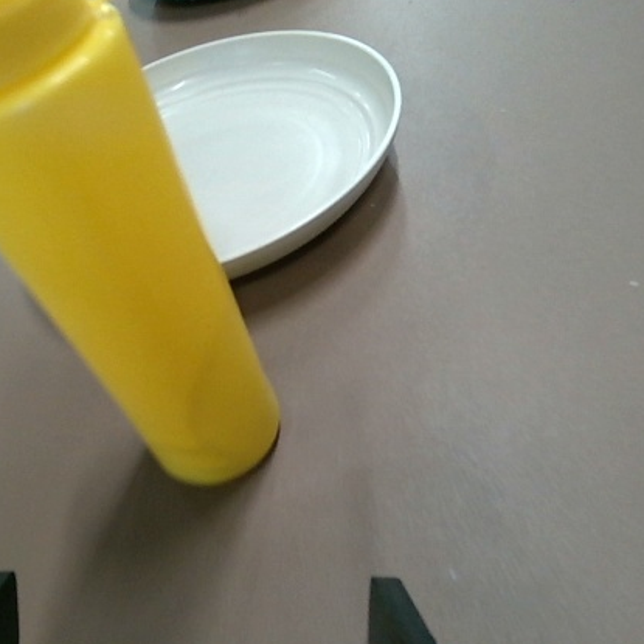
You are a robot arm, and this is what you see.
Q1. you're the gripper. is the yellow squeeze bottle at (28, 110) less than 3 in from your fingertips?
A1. No

